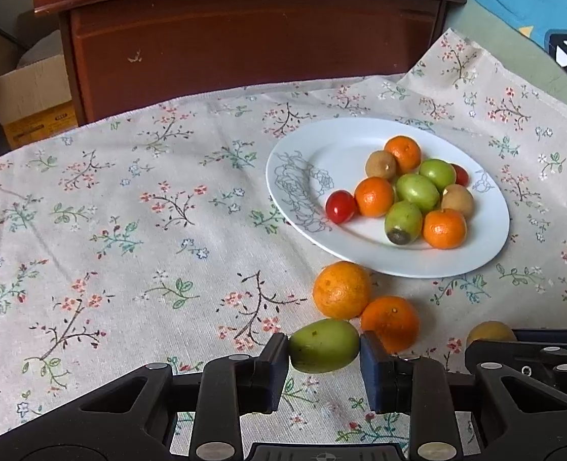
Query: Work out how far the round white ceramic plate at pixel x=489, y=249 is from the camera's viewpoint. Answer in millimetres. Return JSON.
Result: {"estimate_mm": 249}
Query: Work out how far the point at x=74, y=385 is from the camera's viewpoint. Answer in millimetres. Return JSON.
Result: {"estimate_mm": 178}
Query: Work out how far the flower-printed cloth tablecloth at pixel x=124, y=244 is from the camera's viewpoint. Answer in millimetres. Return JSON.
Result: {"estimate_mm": 255}
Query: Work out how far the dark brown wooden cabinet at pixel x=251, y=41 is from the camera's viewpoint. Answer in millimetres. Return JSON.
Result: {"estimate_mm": 371}
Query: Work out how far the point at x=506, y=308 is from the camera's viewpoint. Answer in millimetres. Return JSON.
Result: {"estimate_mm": 226}
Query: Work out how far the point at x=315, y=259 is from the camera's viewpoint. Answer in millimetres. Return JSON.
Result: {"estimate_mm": 254}
